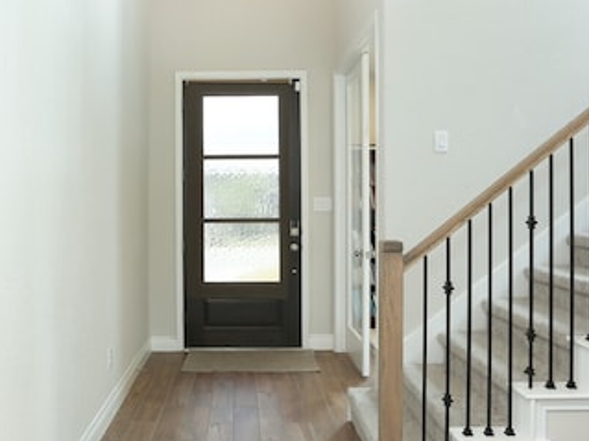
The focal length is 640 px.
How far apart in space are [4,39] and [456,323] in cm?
285

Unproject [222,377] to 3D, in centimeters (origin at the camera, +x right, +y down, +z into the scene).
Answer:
(-51, 110, 447)

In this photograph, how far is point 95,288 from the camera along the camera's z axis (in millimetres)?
3189

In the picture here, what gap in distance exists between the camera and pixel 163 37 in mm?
5179

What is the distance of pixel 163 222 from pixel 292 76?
5.25ft

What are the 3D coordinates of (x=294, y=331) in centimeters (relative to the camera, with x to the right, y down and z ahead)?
(-1, 91, 531)

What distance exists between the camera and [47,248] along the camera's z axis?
236cm

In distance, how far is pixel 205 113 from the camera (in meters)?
5.23

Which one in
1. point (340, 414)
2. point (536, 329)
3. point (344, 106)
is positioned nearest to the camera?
point (536, 329)

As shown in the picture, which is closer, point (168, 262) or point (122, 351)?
point (122, 351)

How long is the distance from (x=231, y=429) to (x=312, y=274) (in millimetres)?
2049

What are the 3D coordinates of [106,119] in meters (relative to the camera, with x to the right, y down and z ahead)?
(-1.06, -0.57, 3.50)

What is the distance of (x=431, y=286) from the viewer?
3.81 meters

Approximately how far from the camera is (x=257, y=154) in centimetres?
526

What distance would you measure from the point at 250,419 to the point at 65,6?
7.73 ft

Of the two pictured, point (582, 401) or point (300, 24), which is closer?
point (582, 401)

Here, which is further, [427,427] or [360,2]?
[360,2]

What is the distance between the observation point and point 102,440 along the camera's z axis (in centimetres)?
320

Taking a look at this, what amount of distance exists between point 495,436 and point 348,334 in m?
2.64

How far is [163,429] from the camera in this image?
3.40m

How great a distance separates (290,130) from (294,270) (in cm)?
116

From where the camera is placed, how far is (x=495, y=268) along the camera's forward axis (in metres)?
3.79

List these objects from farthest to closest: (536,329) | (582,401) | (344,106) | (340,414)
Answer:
(344,106) → (340,414) → (536,329) → (582,401)
